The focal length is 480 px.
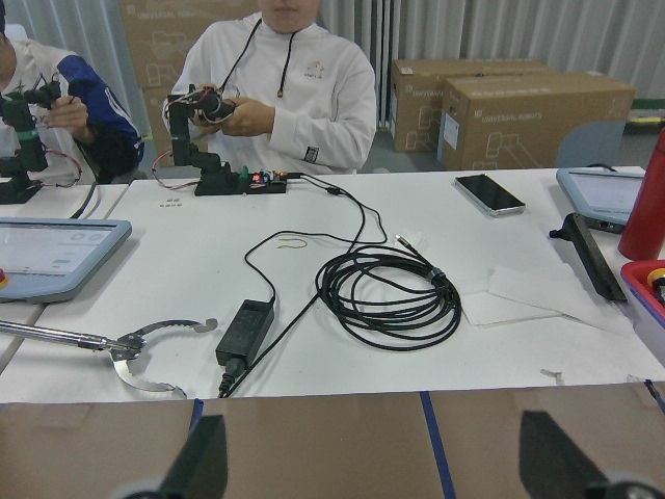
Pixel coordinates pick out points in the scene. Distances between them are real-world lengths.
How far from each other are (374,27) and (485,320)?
270.5 centimetres

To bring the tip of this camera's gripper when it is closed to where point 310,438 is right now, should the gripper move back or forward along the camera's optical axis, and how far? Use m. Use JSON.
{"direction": "forward", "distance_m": 0.309}

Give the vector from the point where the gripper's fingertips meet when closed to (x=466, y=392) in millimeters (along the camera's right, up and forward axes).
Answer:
(126, -92, 348)

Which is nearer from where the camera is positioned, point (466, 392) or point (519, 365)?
point (466, 392)

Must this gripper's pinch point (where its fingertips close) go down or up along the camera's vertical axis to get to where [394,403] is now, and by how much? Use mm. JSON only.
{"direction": "down", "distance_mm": 102}

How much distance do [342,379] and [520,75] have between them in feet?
8.472

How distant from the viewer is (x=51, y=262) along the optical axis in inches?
31.15

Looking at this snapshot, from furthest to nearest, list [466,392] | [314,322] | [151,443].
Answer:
1. [314,322]
2. [466,392]
3. [151,443]

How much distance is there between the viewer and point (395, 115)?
2.933 m

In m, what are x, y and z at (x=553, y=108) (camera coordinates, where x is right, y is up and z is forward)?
(1.105, 0.713, 2.441)

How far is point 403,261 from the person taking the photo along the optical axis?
809 millimetres

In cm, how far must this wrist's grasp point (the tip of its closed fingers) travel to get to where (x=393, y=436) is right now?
33.7

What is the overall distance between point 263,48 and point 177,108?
1.270 ft

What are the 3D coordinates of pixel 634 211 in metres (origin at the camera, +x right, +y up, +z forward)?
(0.496, 0.063, 0.798)

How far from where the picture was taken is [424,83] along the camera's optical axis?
2.750 metres

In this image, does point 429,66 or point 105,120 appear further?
point 429,66

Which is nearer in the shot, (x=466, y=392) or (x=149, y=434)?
(x=149, y=434)

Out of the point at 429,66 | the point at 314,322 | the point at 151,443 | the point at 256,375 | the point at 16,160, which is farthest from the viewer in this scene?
the point at 429,66

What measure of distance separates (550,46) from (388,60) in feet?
3.365

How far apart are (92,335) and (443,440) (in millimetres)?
479

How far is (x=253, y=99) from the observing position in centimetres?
122.7

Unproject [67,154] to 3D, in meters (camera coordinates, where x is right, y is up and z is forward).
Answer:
(-0.636, 0.226, 1.146)

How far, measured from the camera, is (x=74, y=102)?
1120mm

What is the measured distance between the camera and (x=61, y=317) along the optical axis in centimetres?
72.7

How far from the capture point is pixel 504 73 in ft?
9.020

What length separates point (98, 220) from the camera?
88.7 cm

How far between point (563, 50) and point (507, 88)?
92.0 cm
